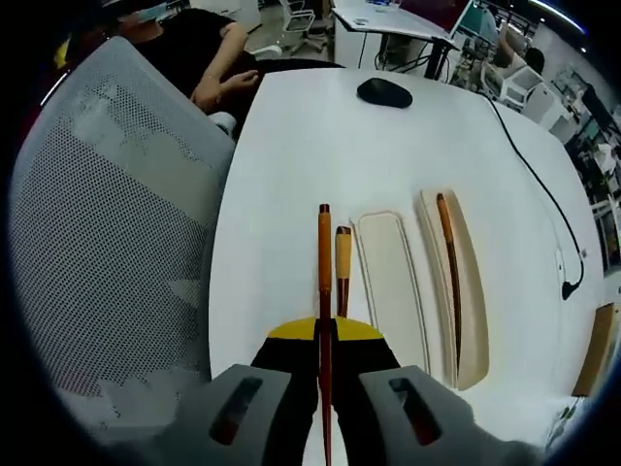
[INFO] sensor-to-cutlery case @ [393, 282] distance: 7.7 in
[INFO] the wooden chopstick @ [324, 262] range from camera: 5.3 in
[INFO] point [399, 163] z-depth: 10.0 in
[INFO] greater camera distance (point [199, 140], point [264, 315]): point [199, 140]
